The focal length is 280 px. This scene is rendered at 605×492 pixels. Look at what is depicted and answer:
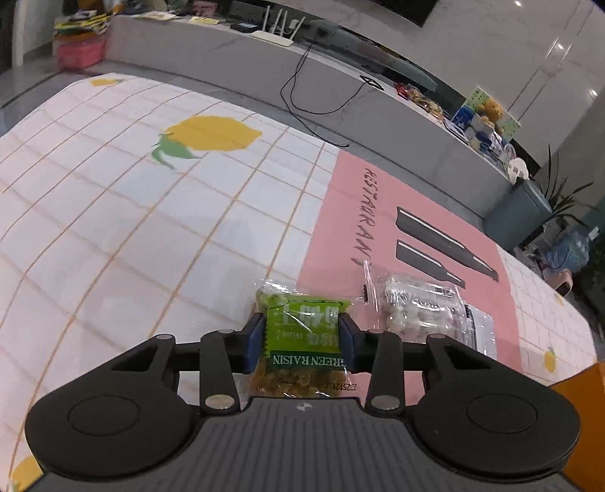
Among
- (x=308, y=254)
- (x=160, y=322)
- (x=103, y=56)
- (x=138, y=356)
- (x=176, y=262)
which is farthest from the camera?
(x=103, y=56)

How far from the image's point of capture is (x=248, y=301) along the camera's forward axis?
177 mm

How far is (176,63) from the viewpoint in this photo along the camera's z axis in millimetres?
1086

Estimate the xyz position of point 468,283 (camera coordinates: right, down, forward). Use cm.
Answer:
(18.3, 3.5, 27.8)

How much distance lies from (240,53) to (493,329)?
135.7cm

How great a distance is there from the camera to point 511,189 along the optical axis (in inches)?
47.80

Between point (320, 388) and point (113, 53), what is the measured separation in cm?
184.7

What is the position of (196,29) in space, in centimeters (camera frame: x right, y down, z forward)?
(-50.9, -104.6, 94.5)

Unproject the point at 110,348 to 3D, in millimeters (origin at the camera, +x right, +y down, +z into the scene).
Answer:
(-108, 53, 124)

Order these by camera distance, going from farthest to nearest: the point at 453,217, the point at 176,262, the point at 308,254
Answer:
the point at 453,217, the point at 308,254, the point at 176,262

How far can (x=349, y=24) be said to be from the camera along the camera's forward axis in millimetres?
1051

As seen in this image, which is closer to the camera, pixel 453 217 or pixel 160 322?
pixel 160 322

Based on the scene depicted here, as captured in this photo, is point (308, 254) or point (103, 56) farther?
point (103, 56)

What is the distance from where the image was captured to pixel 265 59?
1048mm

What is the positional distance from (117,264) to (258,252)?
10.0 centimetres

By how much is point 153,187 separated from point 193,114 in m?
0.13

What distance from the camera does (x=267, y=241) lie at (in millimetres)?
211

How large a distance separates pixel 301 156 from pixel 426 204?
171 millimetres

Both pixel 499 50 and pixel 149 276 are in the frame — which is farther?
pixel 499 50

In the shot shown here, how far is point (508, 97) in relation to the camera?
108.0cm

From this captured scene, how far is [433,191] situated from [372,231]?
50.07 inches

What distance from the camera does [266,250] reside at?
0.672ft

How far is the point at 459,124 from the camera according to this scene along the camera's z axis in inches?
49.85
